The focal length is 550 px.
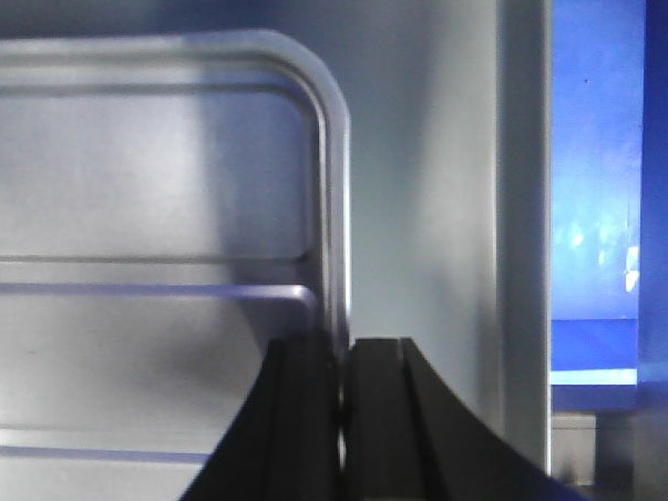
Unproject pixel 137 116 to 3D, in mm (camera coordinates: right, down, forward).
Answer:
(-42, -29, 115)

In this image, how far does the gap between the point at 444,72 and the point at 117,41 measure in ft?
0.322

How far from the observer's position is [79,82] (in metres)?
0.113

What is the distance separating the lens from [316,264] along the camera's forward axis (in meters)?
0.116

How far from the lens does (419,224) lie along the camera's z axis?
0.568 ft

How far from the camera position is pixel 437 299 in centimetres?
17.8

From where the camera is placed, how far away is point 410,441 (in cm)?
8.1

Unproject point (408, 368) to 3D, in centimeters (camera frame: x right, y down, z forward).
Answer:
(1.3, 2.1, 9.8)

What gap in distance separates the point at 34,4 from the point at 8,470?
0.409 ft

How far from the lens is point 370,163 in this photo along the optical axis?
171 mm

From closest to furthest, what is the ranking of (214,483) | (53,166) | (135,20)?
(214,483), (53,166), (135,20)

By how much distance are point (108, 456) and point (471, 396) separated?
113 mm

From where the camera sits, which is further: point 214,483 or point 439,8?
point 439,8

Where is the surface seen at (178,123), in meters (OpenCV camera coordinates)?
(-0.033, -0.027, 0.115)

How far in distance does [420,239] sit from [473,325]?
0.113ft

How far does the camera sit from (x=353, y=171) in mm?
171

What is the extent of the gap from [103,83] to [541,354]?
0.148 metres

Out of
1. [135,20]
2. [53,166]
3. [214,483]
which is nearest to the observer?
[214,483]

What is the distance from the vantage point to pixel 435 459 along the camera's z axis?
71 mm

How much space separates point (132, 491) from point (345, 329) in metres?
0.073

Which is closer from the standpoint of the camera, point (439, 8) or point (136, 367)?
point (136, 367)

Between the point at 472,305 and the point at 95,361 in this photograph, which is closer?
the point at 95,361

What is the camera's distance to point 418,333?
17.9 cm
